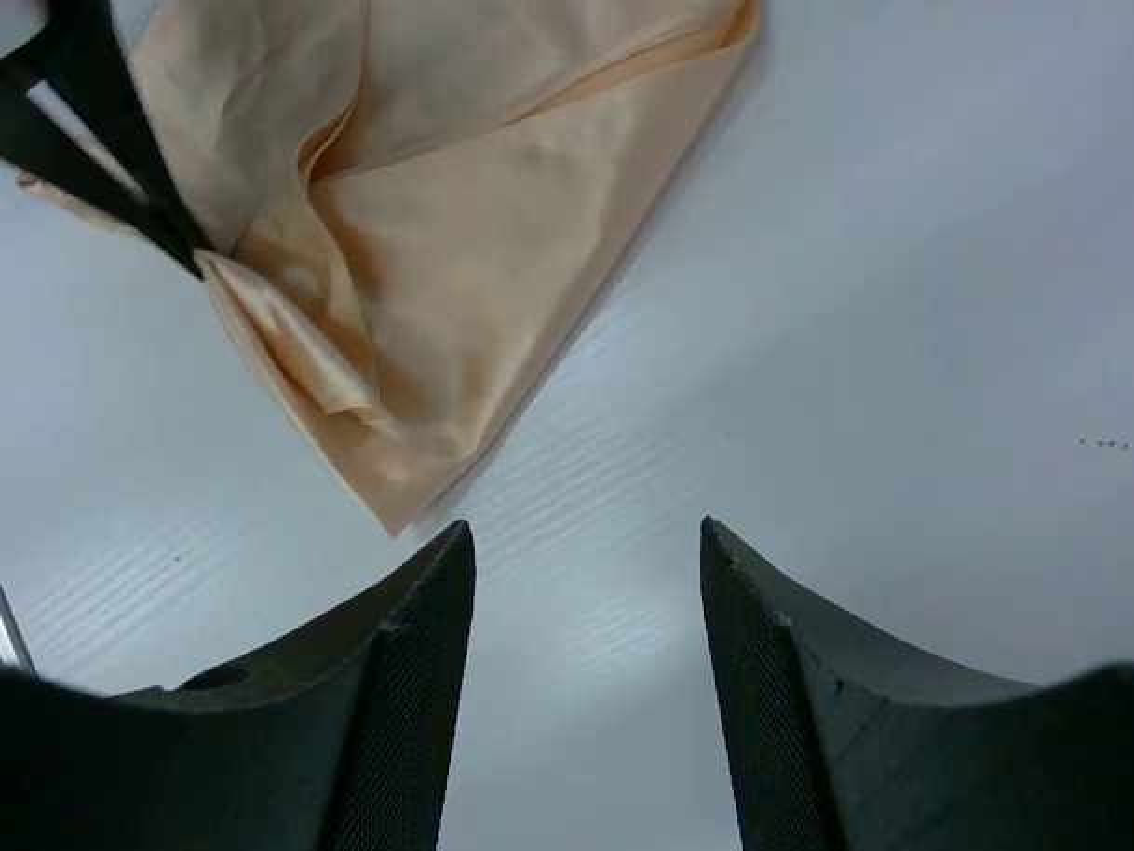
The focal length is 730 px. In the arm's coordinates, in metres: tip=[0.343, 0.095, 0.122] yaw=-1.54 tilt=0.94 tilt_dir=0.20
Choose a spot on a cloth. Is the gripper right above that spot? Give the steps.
Cloth: pixel (416, 177)
Spot straight below the gripper: (658, 524)
Offset right in the image: about -0.094 m
Offset up in the image: about 0.135 m
Image right, in the arm's axes = (cos(yaw), sin(yaw)) = (cos(-1.54), sin(-1.54)) = (0.031, -1.000)
Image up, in the arm's axes = (-sin(yaw), cos(yaw)) = (1.000, 0.031)
Move = offset right * image right + offset up * image up = -0.094 * (0.031, -1.000) + 0.135 * (1.000, 0.031) = (0.132, 0.098) m
Goal = tip + move = (0.343, 0.095) + (0.132, 0.098) = (0.475, 0.193) m
Length of the move = sqrt(0.132^2 + 0.098^2) = 0.164 m
Lined up (within 0.02 m)? 0.164 >= 0.02, so no
